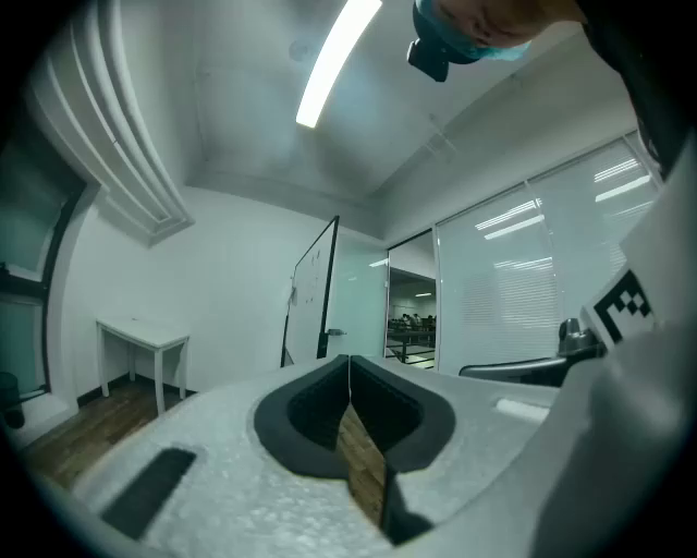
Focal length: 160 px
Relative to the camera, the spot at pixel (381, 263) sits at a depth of 269.3cm.
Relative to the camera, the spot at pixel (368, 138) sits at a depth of 210.1cm.
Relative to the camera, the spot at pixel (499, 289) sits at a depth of 129.0cm.
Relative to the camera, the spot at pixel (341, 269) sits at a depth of 235.2cm.
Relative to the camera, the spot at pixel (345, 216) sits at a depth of 274.3cm.
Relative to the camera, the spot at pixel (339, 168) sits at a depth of 261.9cm.
